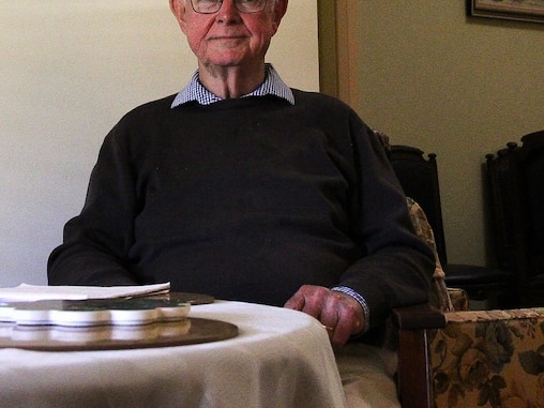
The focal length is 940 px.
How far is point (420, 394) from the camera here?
5.27 ft

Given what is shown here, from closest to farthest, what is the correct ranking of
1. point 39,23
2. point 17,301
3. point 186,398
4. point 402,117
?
point 186,398, point 17,301, point 39,23, point 402,117

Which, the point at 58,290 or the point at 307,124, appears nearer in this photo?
the point at 58,290

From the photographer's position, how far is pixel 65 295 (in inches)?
48.8

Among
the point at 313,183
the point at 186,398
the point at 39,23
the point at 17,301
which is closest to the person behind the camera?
the point at 186,398

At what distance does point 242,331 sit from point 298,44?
67.6 inches

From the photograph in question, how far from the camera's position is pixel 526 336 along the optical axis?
170 cm

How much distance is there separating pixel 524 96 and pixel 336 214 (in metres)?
3.50

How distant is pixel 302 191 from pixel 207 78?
402 mm

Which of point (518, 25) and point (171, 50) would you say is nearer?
point (171, 50)

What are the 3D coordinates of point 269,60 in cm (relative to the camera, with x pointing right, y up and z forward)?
(-1, 39, 251)

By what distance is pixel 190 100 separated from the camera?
81.1 inches

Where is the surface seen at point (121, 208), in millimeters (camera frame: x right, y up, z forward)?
(-316, -9, 1960)

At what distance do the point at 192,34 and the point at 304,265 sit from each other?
674mm

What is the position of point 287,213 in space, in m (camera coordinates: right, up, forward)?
(0.03, -0.02, 1.86)

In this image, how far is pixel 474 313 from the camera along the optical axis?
170cm

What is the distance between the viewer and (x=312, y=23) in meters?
2.55

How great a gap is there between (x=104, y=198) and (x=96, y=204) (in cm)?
2

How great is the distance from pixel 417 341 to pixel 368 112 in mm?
3083

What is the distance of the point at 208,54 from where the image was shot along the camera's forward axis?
2.10 meters

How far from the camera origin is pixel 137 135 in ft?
6.67

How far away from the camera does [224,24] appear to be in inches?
82.9

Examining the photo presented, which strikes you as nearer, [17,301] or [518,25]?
[17,301]
